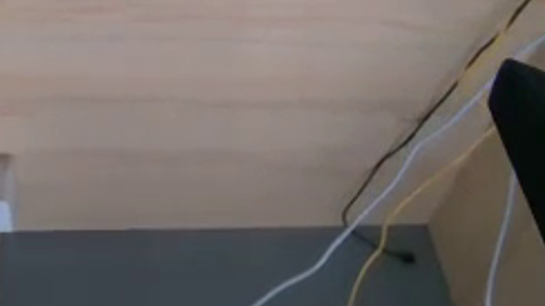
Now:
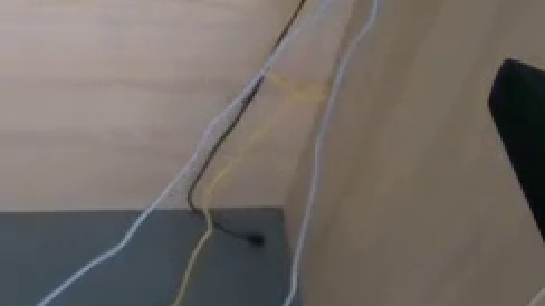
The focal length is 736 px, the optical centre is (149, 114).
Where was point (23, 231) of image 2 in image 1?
[176, 251]
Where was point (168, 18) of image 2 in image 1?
[365, 40]
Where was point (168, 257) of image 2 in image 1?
[325, 277]
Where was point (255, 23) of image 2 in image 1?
[450, 44]
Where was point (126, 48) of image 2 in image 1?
[315, 69]
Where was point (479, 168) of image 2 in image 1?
out of view
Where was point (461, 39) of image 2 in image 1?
out of view
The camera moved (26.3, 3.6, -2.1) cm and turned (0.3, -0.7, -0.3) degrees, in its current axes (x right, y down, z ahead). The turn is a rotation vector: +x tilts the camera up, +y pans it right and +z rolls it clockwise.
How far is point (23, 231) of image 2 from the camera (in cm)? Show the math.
Match in image 1: (176, 251)
Lens distortion: small
Without the rotation = (176, 251) rotated by (-0.3, 0.7, 0.3) degrees = (184, 255)
Parallax in x = 184 - 23 = 161 px
Pixels from centre = 184 - 149 = 35 px
Depth = (focal length * move right - pixels from centre * move ahead) / parallax = (736 * 26.3 - 35 * (-2.1)) / 161 = (19356.8 - (-73.5)) / 161 = 19430.3 / 161 = 120.7 cm
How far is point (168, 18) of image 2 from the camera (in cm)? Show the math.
Match in image 1: (365, 40)
Lens distortion: small
Without the rotation = (365, 40) rotated by (-0.3, 0.7, 0.3) degrees = (375, 45)
Parallax in x = 375 - 168 = 207 px
Pixels from centre = 375 - 149 = 226 px
Depth = (focal length * move right - pixels from centre * move ahead) / parallax = (736 * 26.3 - 226 * (-2.1)) / 207 = (19356.8 - (-474.6)) / 207 = 19831.4 / 207 = 95.8 cm
